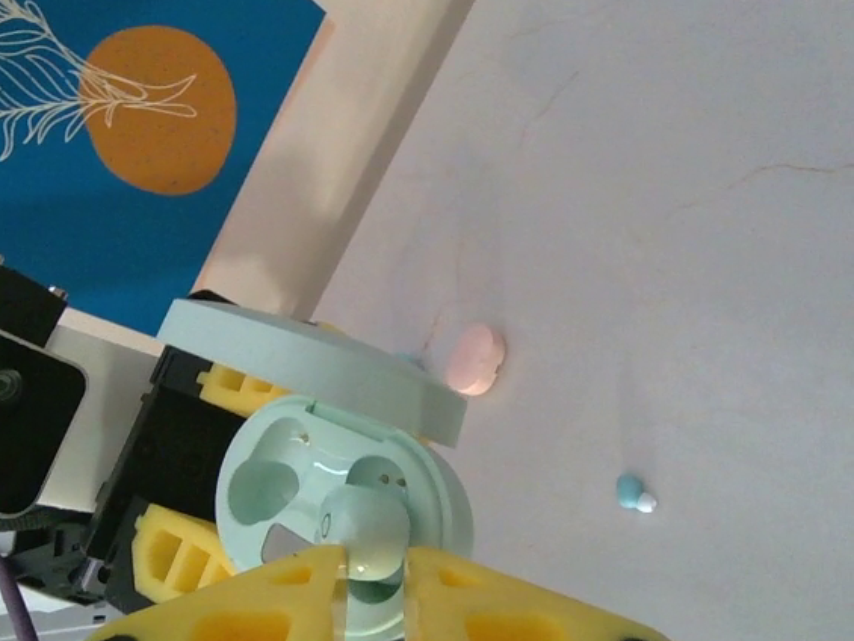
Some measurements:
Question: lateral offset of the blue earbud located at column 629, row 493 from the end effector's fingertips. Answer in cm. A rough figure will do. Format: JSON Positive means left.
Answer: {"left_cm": -17}

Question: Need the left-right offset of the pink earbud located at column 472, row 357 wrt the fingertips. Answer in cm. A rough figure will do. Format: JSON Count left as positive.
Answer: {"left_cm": -8}

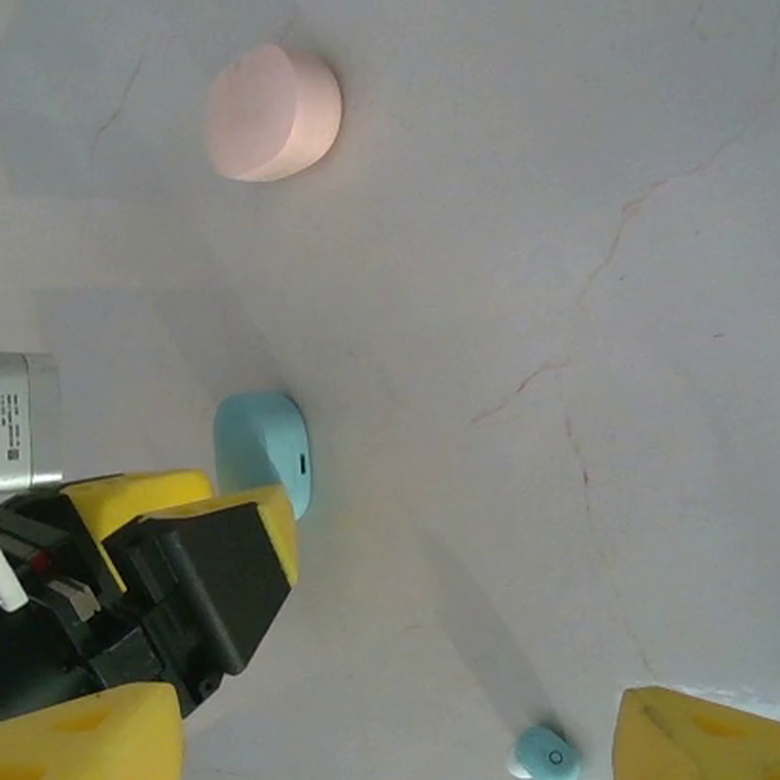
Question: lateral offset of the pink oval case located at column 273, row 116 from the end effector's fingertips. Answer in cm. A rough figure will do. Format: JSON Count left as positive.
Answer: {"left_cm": 4}

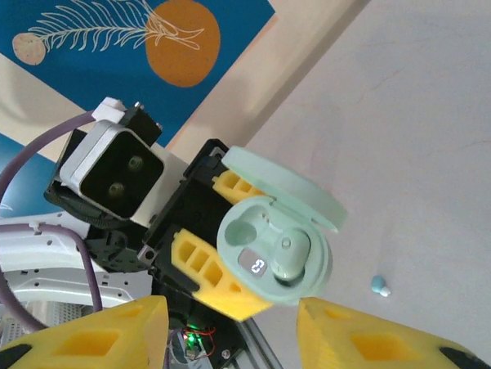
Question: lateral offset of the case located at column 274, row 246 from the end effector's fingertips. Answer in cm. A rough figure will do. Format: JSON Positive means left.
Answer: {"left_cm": -2}

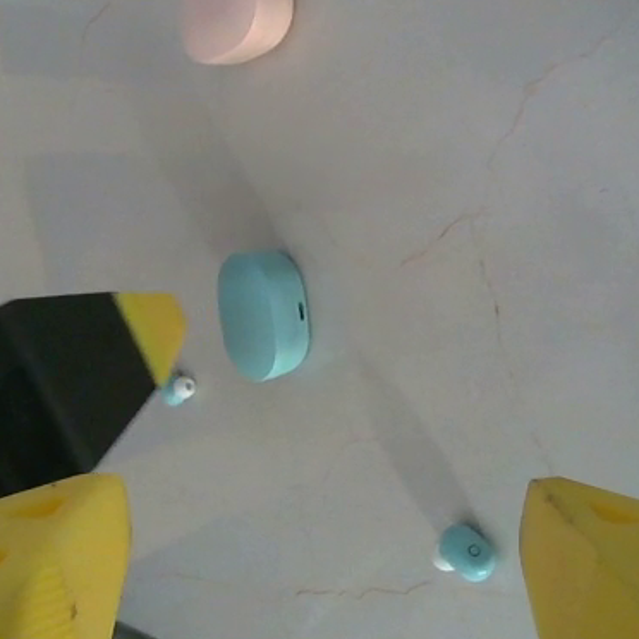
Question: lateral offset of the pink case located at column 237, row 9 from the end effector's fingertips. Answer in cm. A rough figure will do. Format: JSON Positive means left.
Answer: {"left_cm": 4}

